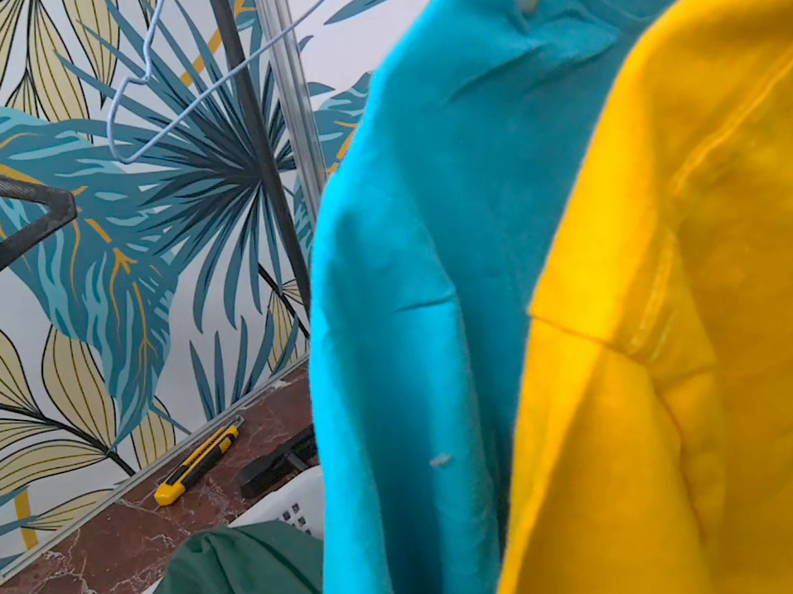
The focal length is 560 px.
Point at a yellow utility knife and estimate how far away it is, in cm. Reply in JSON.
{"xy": [220, 440], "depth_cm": 75.0}
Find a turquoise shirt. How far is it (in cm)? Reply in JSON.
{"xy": [442, 209], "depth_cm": 14.6}
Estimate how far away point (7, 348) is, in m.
0.674
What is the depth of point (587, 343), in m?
0.109
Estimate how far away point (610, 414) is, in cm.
11.2
